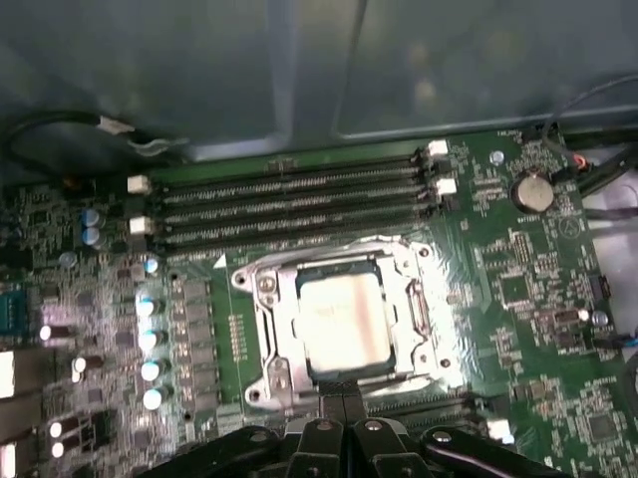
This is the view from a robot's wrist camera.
At what distance from the camera does the spot at (204, 417) appear? 18.4 centimeters
Which has more distance from the camera: the spot at (624, 209) or the spot at (274, 250)? the spot at (624, 209)
Estimate depth: the seemingly closed cpu cover at (414, 263). 19.9 centimeters
